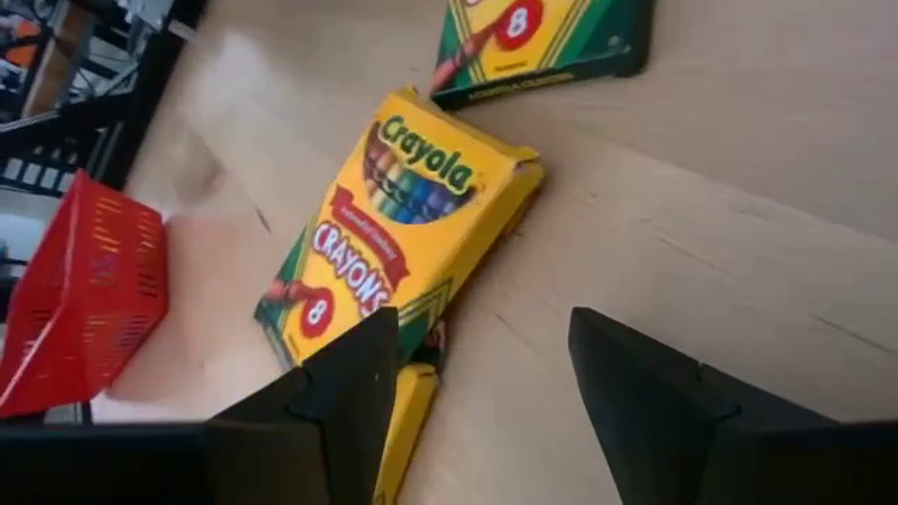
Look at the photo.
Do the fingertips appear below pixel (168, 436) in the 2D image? no
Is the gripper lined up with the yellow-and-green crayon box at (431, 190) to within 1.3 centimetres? no
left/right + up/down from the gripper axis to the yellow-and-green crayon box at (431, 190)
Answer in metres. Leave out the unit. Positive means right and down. [-0.016, -0.024]
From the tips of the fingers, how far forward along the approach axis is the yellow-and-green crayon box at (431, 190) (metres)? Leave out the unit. 0.043
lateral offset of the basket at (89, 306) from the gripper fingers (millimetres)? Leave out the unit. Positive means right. -217
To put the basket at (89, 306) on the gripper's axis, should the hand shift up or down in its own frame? down
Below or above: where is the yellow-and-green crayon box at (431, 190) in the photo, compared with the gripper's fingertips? above
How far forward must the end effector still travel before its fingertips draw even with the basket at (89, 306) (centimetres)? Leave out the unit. 13.6
